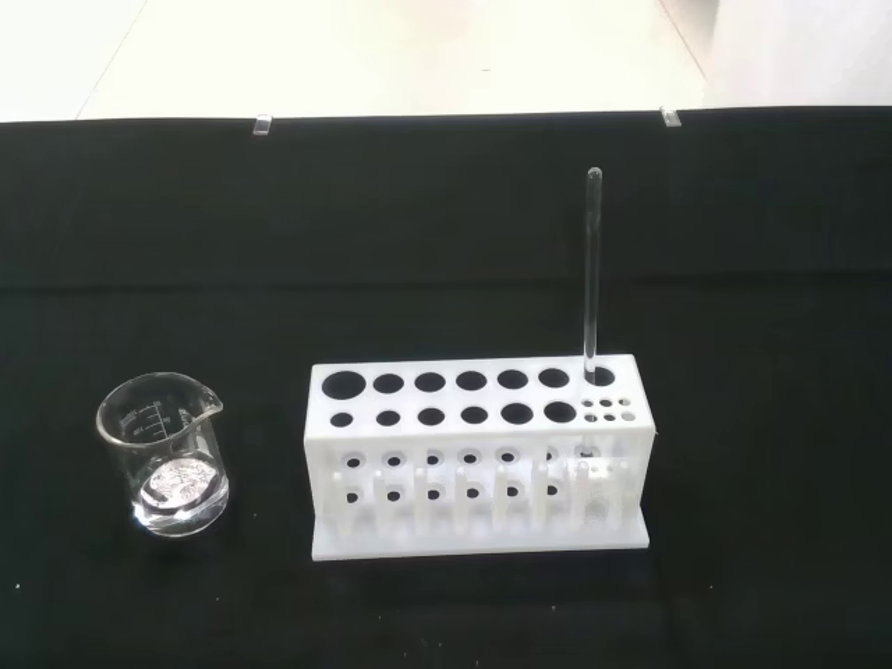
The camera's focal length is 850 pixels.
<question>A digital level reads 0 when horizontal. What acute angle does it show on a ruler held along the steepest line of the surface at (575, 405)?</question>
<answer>around 4 deg</answer>
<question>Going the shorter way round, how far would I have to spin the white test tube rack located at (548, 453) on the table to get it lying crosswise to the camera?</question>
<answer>around 2 deg</answer>
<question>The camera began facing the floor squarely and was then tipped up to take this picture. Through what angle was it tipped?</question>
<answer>around 49 deg</answer>
